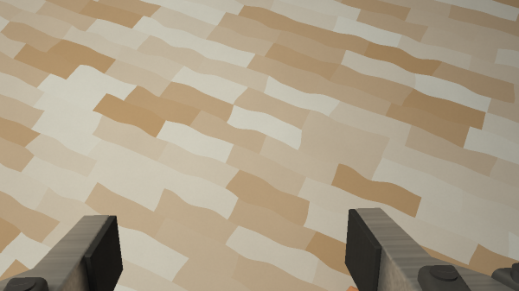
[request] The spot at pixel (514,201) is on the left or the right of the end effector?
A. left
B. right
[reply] B
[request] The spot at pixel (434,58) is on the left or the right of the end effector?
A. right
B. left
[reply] A
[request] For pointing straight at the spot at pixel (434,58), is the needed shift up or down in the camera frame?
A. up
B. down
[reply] A
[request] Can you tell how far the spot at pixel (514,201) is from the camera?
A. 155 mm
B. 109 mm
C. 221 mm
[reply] C
